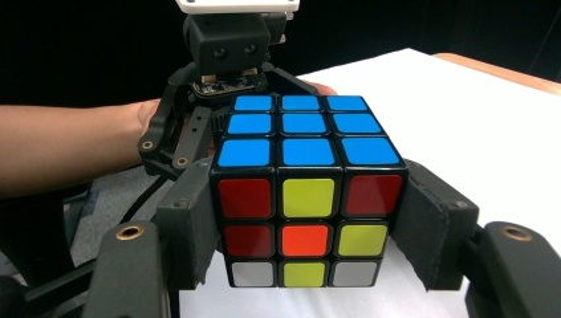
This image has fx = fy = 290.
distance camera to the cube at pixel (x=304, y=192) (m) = 0.073
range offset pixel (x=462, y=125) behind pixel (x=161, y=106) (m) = 0.190
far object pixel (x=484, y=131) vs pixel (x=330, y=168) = pixel (x=484, y=131)
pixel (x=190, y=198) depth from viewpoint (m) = 0.060
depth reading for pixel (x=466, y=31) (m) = 1.326
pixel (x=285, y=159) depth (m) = 0.073
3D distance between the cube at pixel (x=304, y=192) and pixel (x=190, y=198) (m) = 0.028
